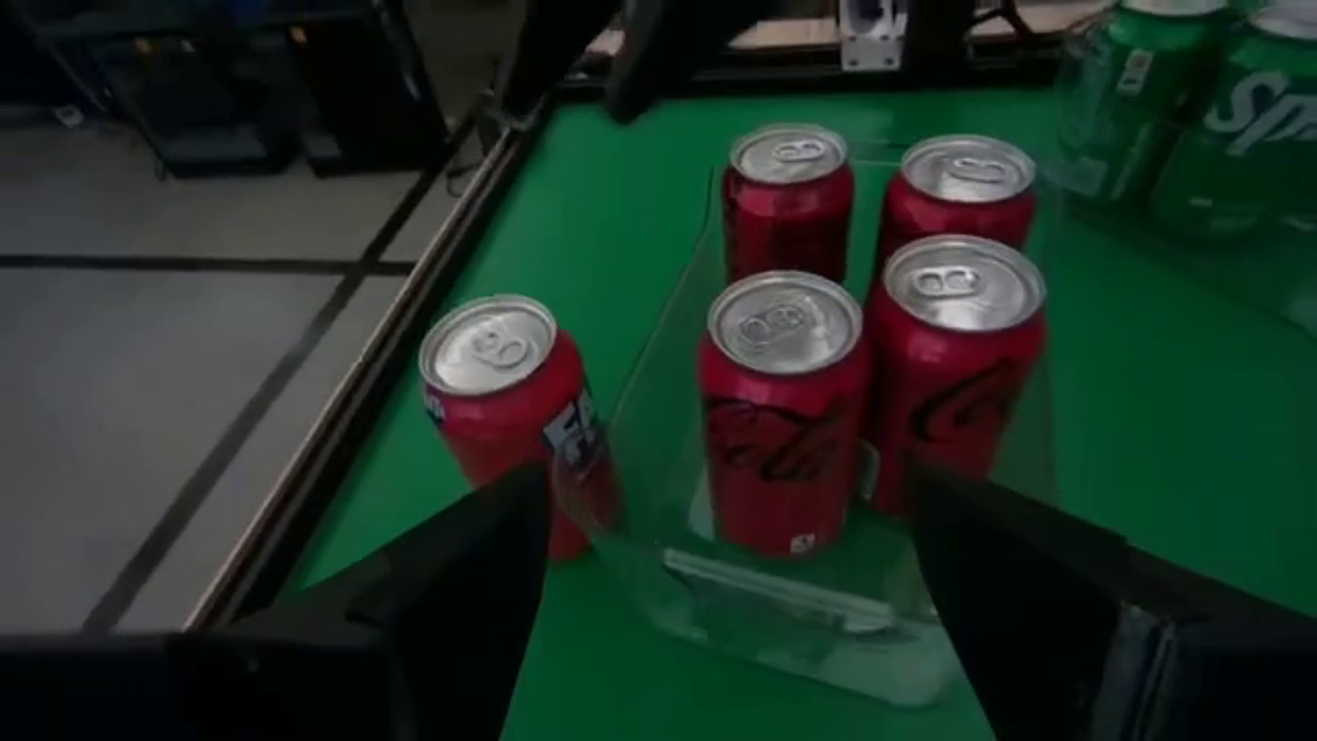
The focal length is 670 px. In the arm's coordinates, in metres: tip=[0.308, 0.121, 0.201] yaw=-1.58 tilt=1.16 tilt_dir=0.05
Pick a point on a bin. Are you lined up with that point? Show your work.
Bin: pixel (865, 350)
Where the gripper would land if lowered vertically: below the picture
Error right in the picture ≈ 0.052 m
Error up in the picture ≈ 0.112 m
Picture right, in the arm's axes = (cos(yaw), sin(yaw)) = (cos(-1.58), sin(-1.58)) = (-0.009, -1.000)
Picture up, in the arm's axes = (-sin(yaw), cos(yaw)) = (1.000, -0.009)
Move = error right · picture right + error up · picture up = 0.052 · (-0.009, -1.000) + 0.112 · (1.000, -0.009) = (0.112, -0.053) m
Goal = tip + move = (0.308, 0.121) + (0.112, -0.053) = (0.420, 0.068) m
Length of the move = √(0.112² + (-0.053)²) = 0.124 m
Lined up (within 0.02 m)? 0.124 ≥ 0.02, so no
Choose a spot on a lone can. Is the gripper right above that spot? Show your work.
Lone can: pixel (505, 414)
Where the gripper would land if lowered vertically: below the picture
Error right in the picture ≈ -0.082 m
Error up in the picture ≈ 0.105 m
Picture right, in the arm's axes = (cos(yaw), sin(yaw)) = (cos(-1.58), sin(-1.58)) = (-0.009, -1.000)
Picture up, in the arm's axes = (-sin(yaw), cos(yaw)) = (1.000, -0.009)
Move = error right · picture right + error up · picture up = -0.082 · (-0.009, -1.000) + 0.105 · (1.000, -0.009) = (0.106, 0.081) m
Goal = tip + move = (0.308, 0.121) + (0.106, 0.081) = (0.414, 0.202) m
Length of the move = √(0.106² + 0.081²) = 0.133 m
Lined up (within 0.02 m)? 0.133 ≥ 0.02, so no
